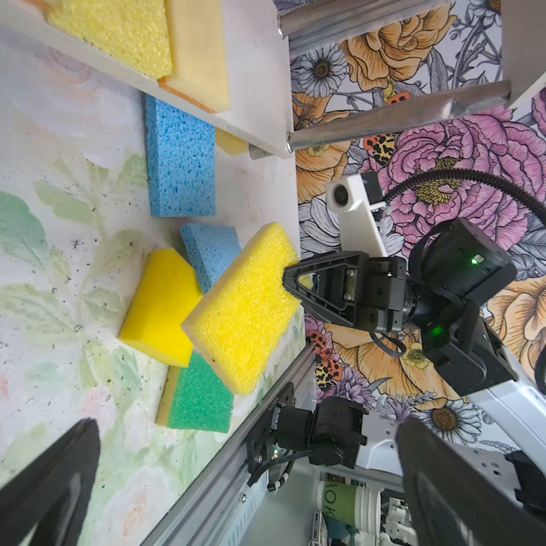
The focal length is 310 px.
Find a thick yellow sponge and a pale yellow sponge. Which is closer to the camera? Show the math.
Thick yellow sponge: at (235, 326), depth ~ 22.6 cm
Pale yellow sponge: at (122, 27), depth ~ 17.1 cm
Depths: 17.1 < 22.6
Answer: pale yellow sponge
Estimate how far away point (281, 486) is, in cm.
57.3
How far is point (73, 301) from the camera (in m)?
0.223
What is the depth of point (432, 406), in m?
0.728
